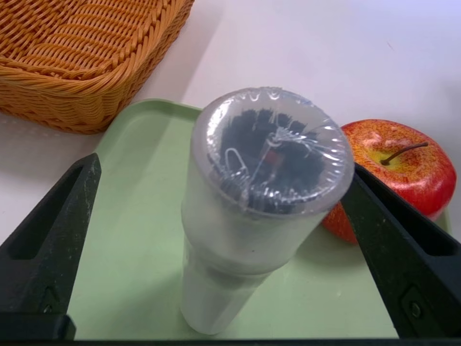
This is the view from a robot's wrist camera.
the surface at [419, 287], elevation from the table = 0.133 metres
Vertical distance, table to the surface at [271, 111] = 0.152 metres
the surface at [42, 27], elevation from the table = 0.018 metres
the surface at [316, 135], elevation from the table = 0.151 metres
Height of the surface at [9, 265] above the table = 0.136 metres
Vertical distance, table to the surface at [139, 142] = 0.000 metres
